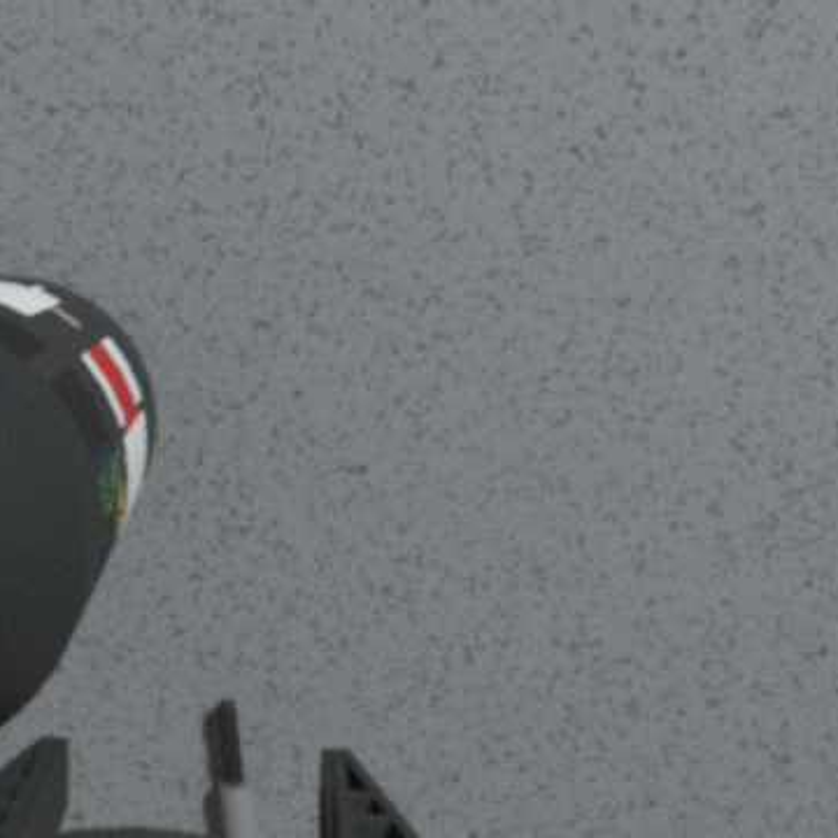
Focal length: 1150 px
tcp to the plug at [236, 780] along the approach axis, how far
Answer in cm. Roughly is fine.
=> Still 7 cm.
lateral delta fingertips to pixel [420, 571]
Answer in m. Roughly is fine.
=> Best guess: 0.04 m to the right.
